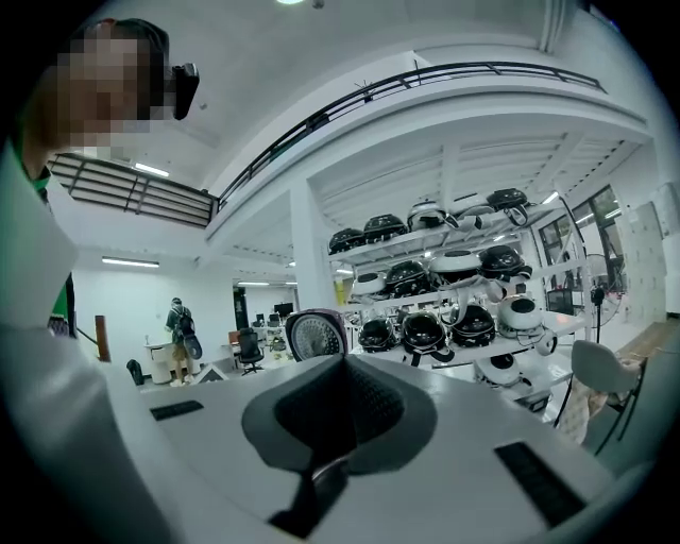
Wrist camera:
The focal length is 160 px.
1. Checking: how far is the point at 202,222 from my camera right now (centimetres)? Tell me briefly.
From the viewpoint of this photo, the point at 202,222 is 250cm away.
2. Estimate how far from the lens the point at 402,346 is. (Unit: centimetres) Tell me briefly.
Looking through the camera, the point at 402,346 is about 127cm away.
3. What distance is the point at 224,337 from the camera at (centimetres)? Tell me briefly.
Measured from the camera, the point at 224,337 is 359cm away.
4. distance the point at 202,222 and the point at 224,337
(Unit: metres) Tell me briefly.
Straight-line distance, the point at 202,222 to the point at 224,337: 2.93m.
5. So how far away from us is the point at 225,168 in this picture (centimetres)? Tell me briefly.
The camera is separated from the point at 225,168 by 315cm.
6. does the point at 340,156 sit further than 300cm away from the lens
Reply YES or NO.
NO.
